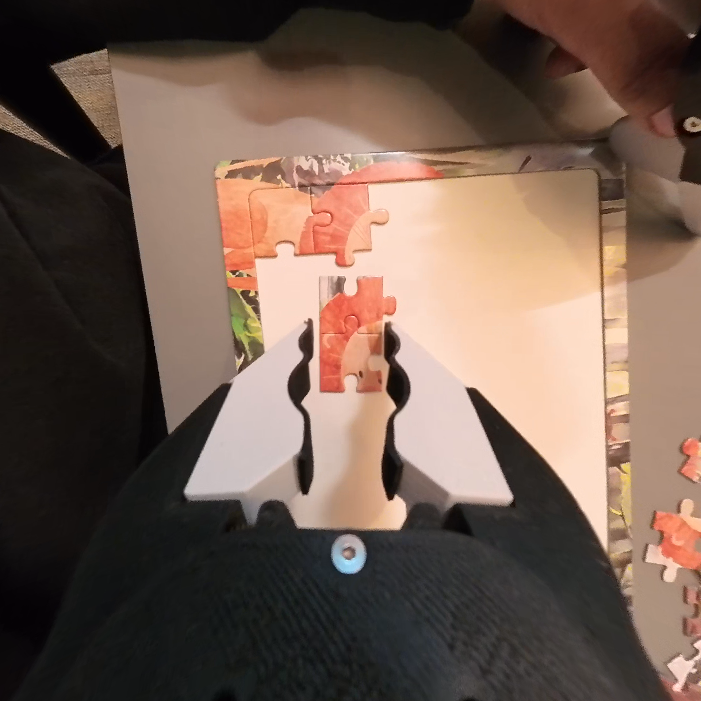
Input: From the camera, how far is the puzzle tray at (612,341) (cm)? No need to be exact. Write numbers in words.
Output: Seventeen centimetres.
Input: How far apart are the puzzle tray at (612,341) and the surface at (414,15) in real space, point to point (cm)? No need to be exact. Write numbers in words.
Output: Twenty centimetres.
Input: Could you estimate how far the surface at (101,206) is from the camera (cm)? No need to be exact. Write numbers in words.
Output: Seventeen centimetres.
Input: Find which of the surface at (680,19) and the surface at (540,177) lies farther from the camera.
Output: The surface at (540,177).
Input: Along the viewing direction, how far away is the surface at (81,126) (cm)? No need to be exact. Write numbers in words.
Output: Twenty-seven centimetres.
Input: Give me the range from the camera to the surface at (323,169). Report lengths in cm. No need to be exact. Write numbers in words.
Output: Sixteen centimetres.
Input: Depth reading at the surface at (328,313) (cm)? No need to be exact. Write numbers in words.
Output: Sixteen centimetres.
